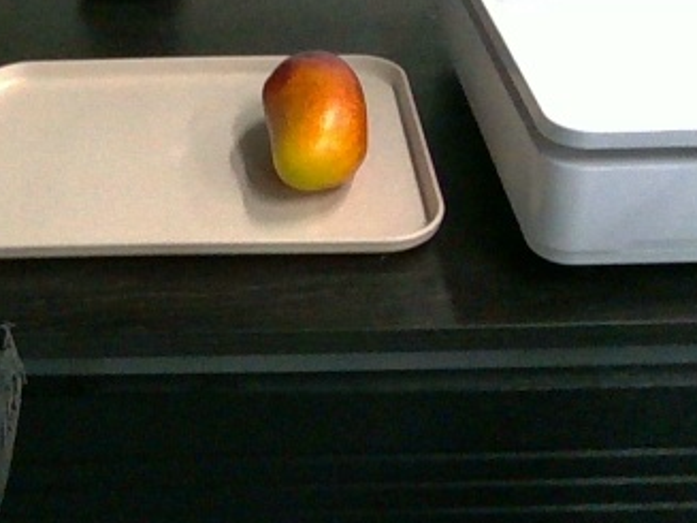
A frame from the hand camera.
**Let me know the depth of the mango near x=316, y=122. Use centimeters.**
47 cm

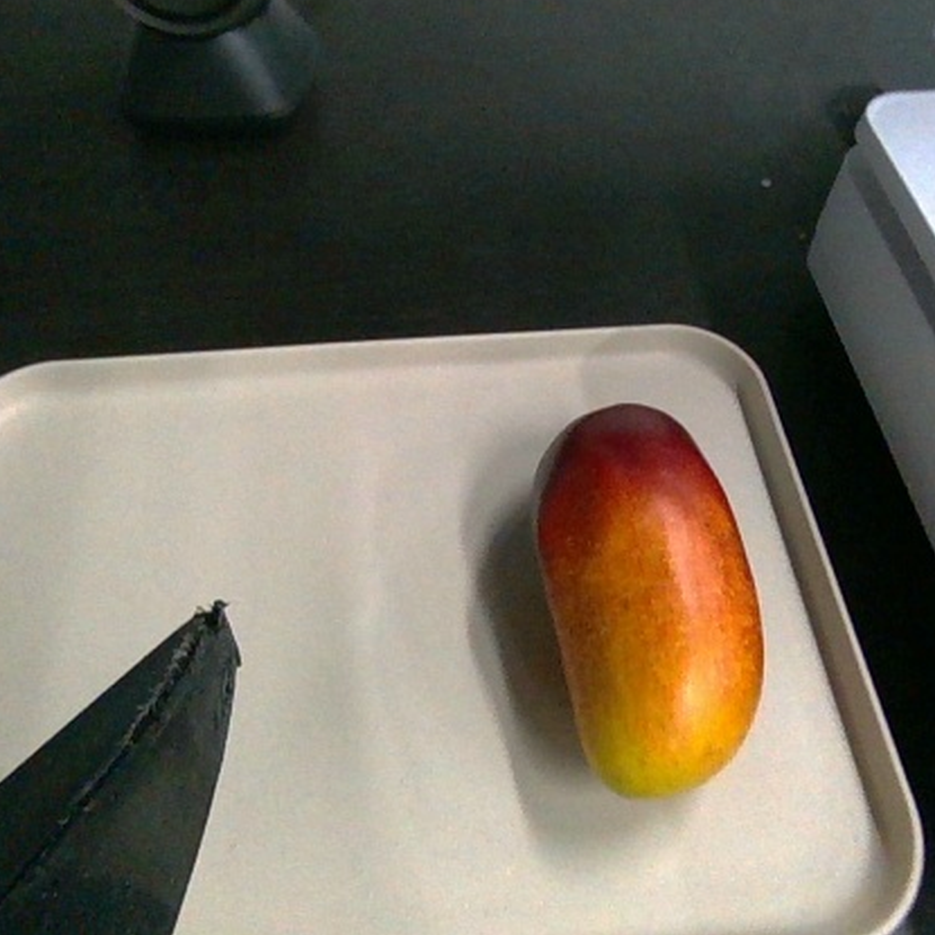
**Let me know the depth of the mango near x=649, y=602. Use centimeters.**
24 cm

